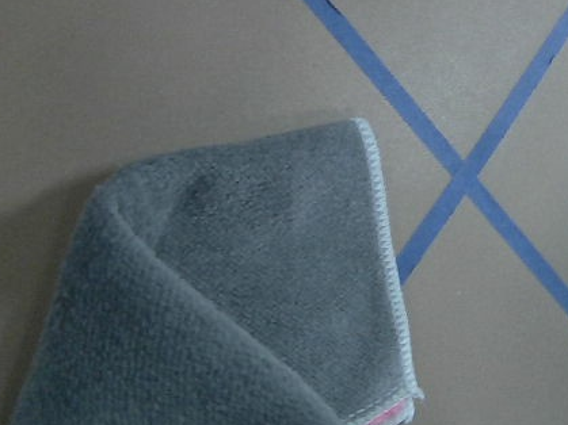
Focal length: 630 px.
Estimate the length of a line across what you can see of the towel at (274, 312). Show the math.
Actual span ≈ 13.2 cm
Edge pixels: (50, 312), (404, 312)
Apparent span = 404 − 50 = 354 px
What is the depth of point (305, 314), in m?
0.23
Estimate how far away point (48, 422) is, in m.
0.18
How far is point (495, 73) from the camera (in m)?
0.29
